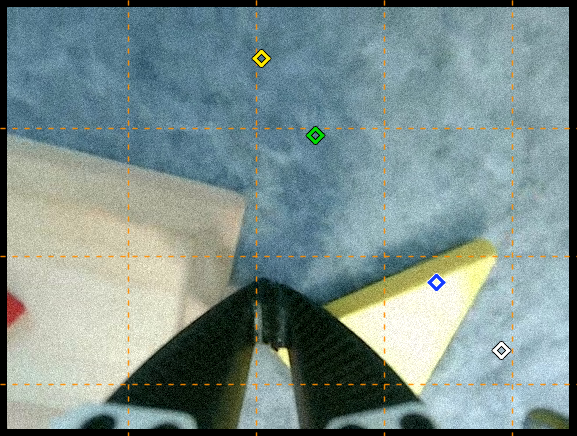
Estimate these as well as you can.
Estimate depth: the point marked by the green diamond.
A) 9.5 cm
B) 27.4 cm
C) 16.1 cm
A
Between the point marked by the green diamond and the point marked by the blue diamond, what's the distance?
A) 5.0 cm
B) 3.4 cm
A
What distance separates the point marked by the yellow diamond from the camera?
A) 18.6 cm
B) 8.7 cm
B
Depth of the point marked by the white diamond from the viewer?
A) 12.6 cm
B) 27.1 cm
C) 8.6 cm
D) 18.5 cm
A
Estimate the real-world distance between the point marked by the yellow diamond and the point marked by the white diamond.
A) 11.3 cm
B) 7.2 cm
A
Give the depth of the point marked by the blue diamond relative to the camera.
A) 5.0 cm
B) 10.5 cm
B
